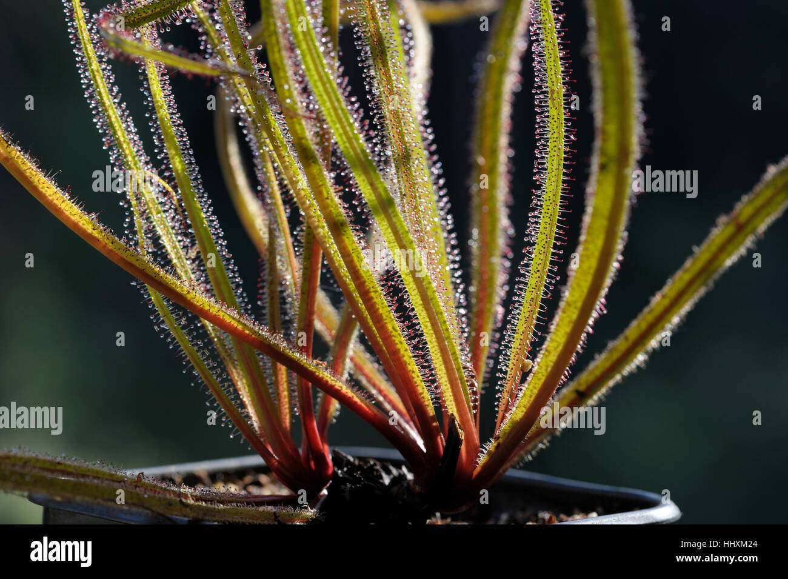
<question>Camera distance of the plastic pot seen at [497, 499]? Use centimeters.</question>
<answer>12.3cm.</answer>
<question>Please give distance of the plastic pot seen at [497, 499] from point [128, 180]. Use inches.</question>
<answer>About 2.8in apart.</answer>
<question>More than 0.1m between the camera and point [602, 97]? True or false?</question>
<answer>false</answer>
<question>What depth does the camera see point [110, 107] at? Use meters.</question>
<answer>Roughly 0.105m from the viewpoint.</answer>
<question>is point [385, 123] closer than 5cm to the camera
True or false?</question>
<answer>false</answer>
